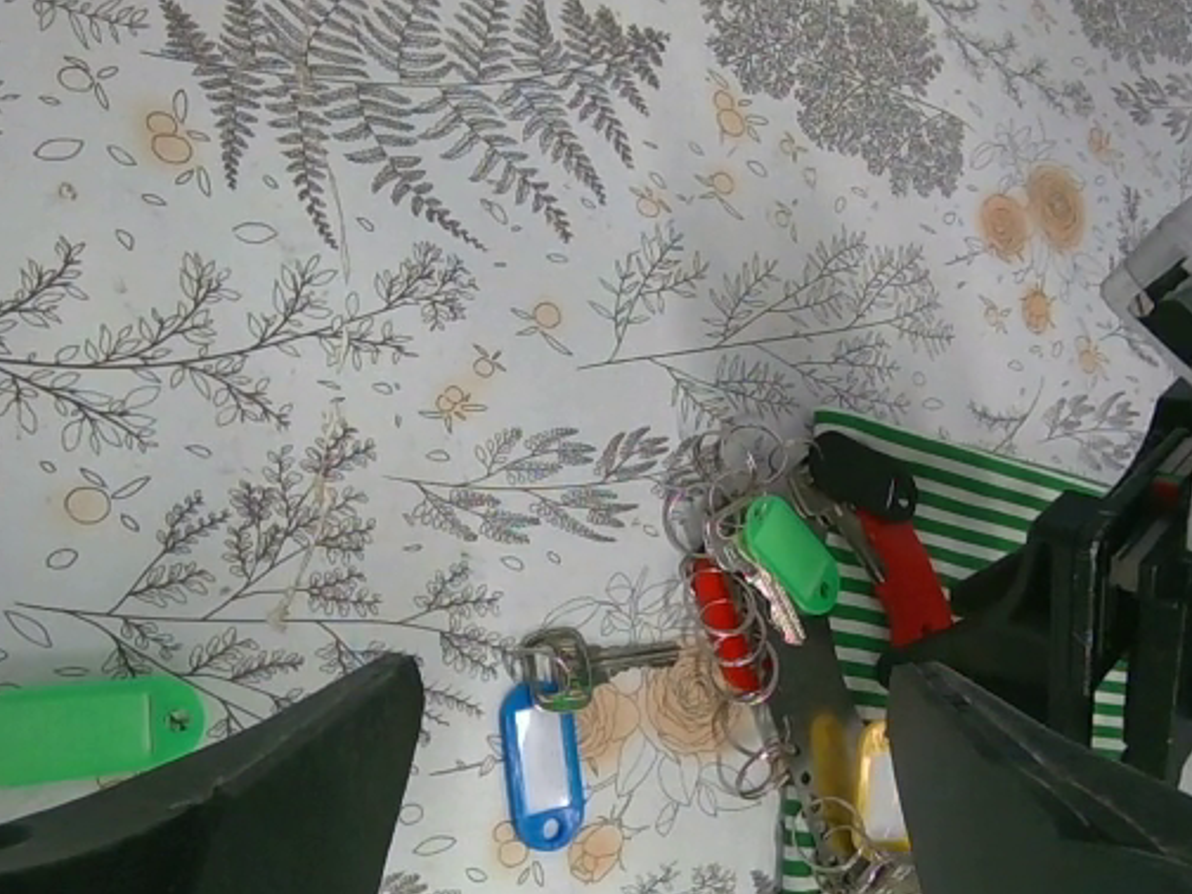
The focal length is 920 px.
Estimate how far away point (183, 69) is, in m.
0.234
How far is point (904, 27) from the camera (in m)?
0.373
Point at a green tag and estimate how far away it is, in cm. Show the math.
Pixel: (48, 731)
Endpoints: (74, 684), (83, 776)
Apparent size = sqrt((83 - 74)^2 + (776 - 684)^2) = 92 px
Actual size ≈ 2.1 cm
Distance = focal length * actual size / apparent size = 920 * 2.1 / 92 = 21.0 cm
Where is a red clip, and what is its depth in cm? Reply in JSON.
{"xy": [916, 606], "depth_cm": 33.0}
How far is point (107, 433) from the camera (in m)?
0.218
